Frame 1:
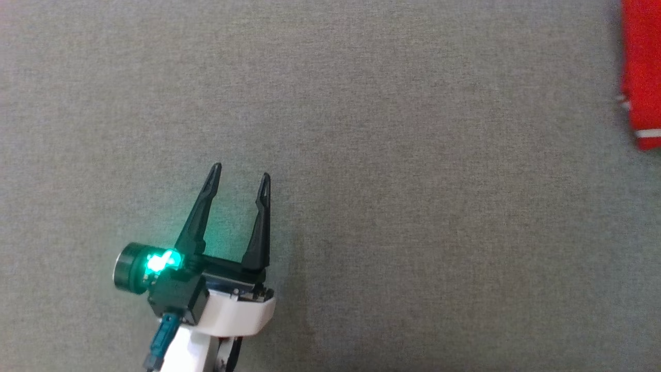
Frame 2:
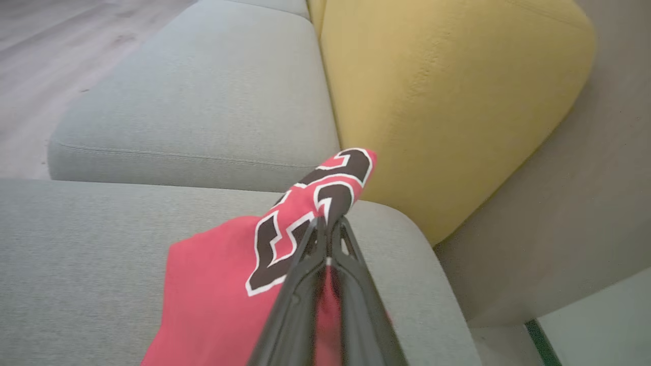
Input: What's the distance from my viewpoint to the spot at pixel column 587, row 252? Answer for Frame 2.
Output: About 13.9 inches.
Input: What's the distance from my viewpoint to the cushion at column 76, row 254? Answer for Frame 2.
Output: About 9.9 inches.
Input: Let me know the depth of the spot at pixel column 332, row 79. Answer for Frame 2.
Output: About 29.6 inches.
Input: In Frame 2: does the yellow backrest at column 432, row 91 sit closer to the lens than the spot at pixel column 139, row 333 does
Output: No.
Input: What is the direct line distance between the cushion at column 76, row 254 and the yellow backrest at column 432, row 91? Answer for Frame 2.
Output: About 18.6 inches.
